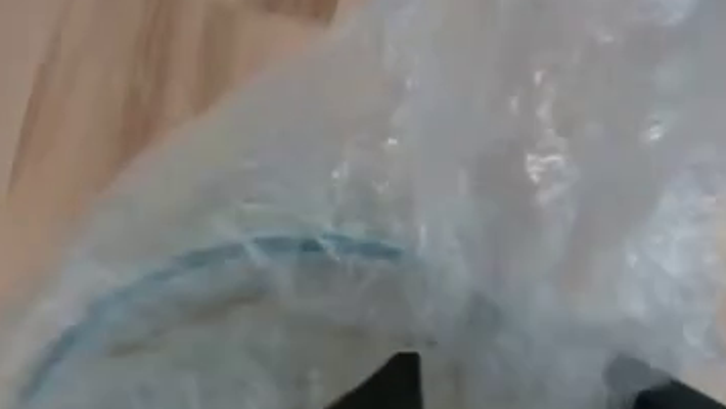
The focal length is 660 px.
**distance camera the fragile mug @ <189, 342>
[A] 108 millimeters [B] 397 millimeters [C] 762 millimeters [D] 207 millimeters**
D

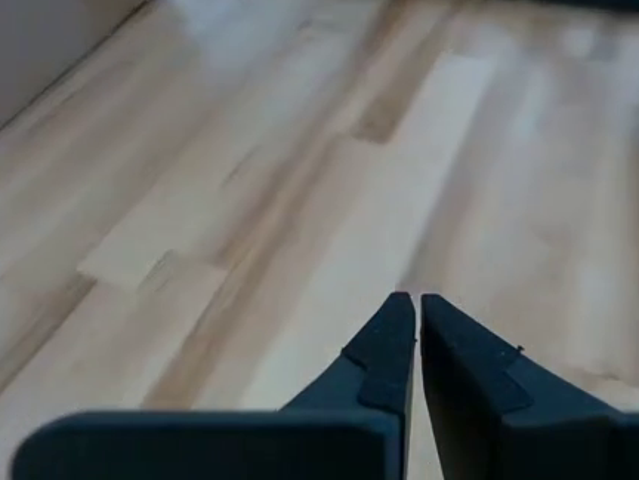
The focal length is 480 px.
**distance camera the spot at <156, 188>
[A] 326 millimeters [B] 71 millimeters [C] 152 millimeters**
A

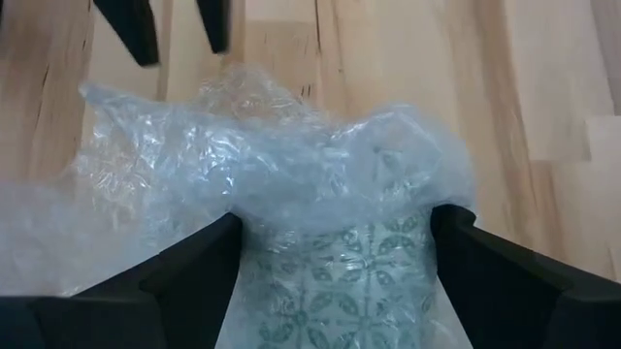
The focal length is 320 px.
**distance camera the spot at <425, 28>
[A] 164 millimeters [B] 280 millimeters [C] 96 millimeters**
A

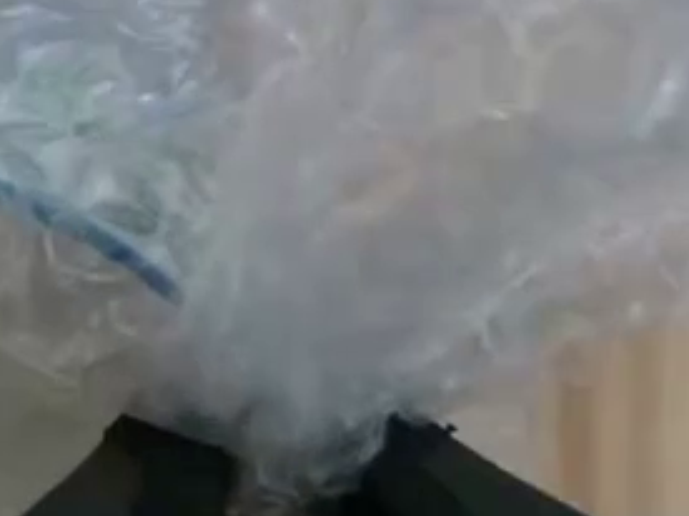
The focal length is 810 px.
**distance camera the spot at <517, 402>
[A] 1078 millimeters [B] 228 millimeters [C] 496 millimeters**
B

